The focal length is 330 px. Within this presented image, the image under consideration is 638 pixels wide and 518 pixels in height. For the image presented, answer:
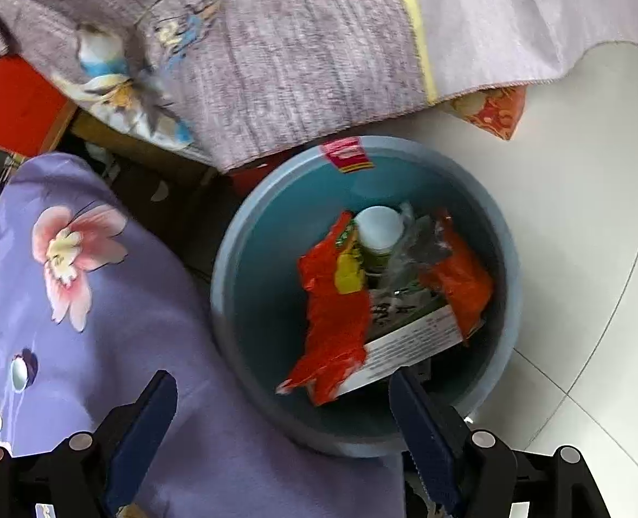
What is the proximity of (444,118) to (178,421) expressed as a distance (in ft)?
2.495

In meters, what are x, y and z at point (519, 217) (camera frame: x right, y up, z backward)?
(0.403, 0.091, -0.578)

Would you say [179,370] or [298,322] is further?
[298,322]

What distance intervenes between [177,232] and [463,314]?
64.4cm

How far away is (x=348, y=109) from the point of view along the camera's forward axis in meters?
0.262

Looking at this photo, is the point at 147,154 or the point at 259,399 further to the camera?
the point at 147,154

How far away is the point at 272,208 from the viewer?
285 mm

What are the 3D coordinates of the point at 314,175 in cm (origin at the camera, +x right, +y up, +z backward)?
(-0.3, 7.1, -27.5)

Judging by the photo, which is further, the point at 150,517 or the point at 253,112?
the point at 253,112

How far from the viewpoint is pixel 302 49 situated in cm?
24.6

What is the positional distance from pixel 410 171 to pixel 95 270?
0.274 metres

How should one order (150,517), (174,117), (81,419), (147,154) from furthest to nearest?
(147,154) > (174,117) > (81,419) > (150,517)

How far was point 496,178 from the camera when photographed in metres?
0.610

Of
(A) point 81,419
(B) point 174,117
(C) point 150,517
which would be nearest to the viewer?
(C) point 150,517

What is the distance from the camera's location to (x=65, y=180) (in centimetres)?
35.2

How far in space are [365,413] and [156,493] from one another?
0.179 meters

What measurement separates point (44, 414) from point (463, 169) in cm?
50.7

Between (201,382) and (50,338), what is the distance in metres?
0.244

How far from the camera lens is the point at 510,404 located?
505 mm

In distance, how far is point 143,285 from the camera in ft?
0.791

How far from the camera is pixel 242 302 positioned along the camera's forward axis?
280mm

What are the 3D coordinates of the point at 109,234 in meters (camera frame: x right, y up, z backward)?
(-0.207, 0.029, -0.285)

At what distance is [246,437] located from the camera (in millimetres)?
173
